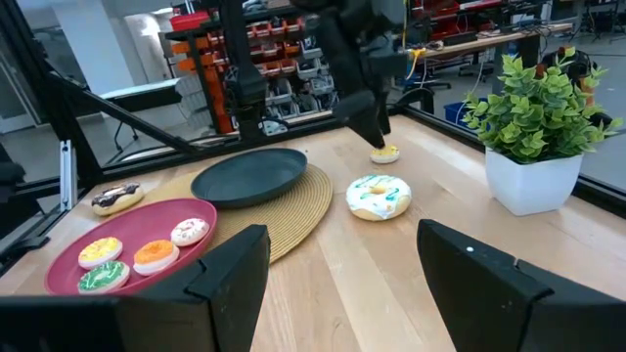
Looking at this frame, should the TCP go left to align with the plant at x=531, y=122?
No
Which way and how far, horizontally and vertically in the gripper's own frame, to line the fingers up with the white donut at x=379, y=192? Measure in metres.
Right by 0.069 m, down by 0.101 m
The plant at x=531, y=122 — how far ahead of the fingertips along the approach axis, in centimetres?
Roughly 21.2 cm
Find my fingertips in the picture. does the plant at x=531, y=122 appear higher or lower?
Higher
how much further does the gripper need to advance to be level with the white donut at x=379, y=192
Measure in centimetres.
Roughly 26.9 cm
